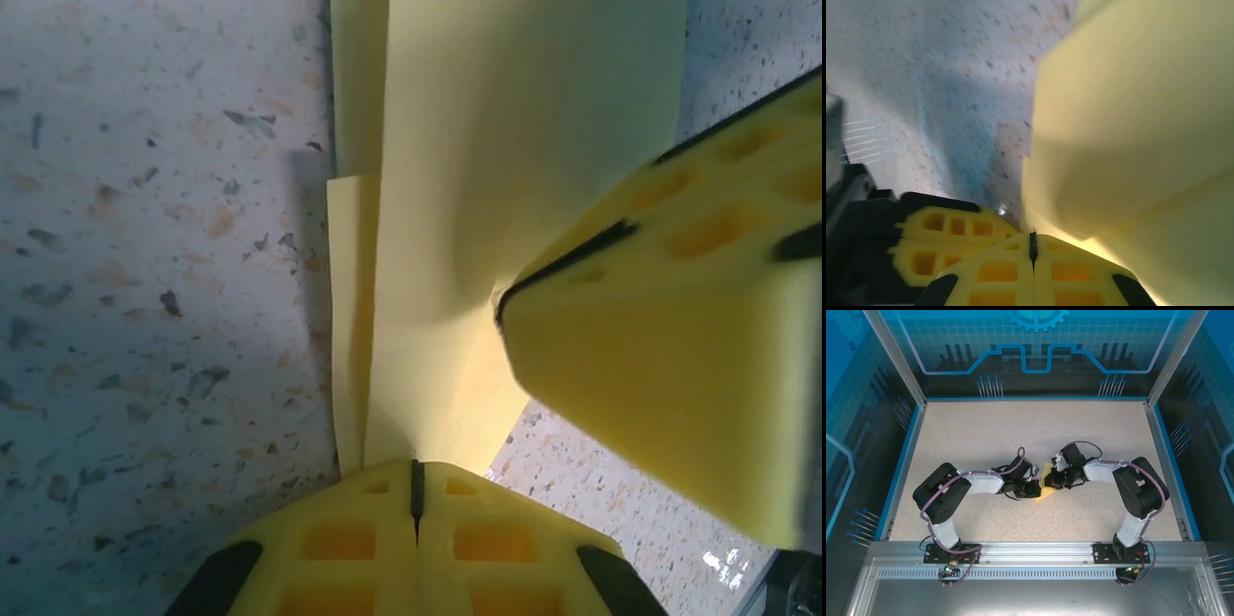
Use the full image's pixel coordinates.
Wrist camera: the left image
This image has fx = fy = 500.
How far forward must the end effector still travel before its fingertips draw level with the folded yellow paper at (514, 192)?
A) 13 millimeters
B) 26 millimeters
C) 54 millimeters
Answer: B)
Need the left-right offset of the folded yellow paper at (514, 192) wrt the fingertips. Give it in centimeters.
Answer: right by 1.8 centimeters
